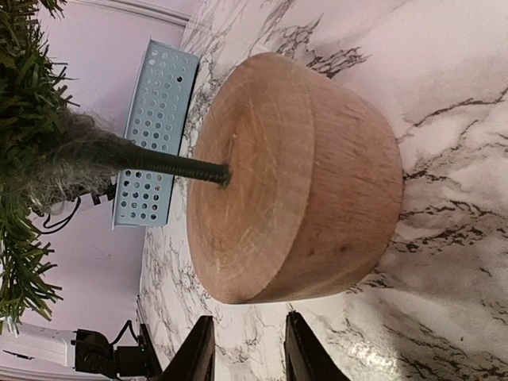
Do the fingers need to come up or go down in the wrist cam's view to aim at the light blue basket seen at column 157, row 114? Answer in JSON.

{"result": "up"}

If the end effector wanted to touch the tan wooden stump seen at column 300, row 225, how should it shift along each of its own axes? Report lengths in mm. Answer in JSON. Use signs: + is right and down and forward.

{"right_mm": 13, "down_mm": -48, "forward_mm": -2}

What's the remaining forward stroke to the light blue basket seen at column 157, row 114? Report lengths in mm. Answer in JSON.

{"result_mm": 314}

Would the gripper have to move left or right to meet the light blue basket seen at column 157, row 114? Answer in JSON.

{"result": "left"}

